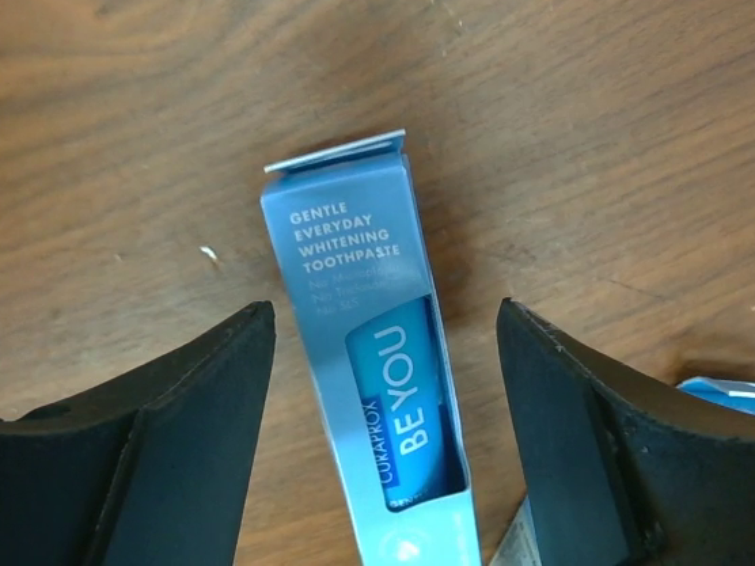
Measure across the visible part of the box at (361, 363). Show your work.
Real size ≈ 3.9 cm
Opposite edges: (313, 373), (446, 346)
Size in pixels = √((446 − 313)² + (373 − 346)²) = 136 px
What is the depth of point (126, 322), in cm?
17.3
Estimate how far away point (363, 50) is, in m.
0.15
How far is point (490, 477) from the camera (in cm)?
19.8
